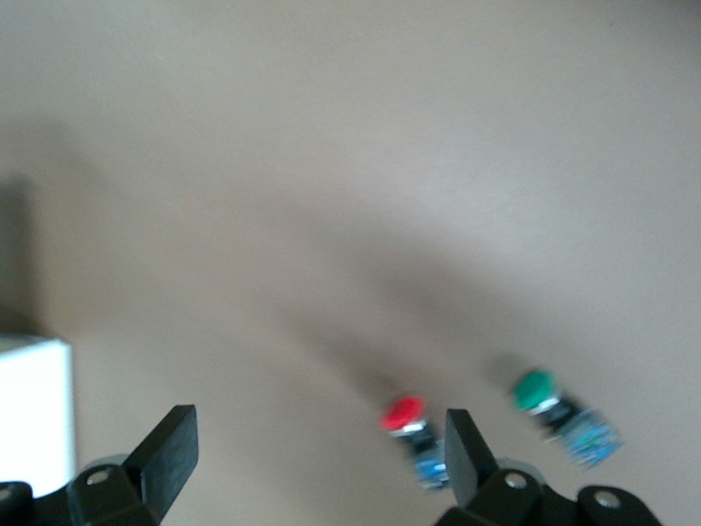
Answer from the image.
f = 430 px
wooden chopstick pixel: Not in frame.
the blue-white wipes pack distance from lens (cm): Not found.
pixel x=251, y=290 depth (from camera) (cm): 42
